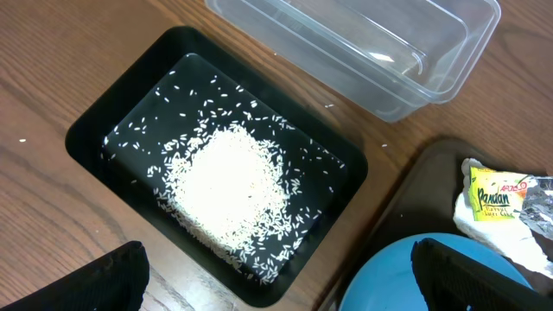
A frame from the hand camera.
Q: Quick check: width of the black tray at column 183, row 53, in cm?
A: about 19.7 centimeters
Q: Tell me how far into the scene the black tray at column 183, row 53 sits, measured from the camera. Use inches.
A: about 13.5 inches
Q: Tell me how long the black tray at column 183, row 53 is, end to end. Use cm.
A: about 27.7 centimeters
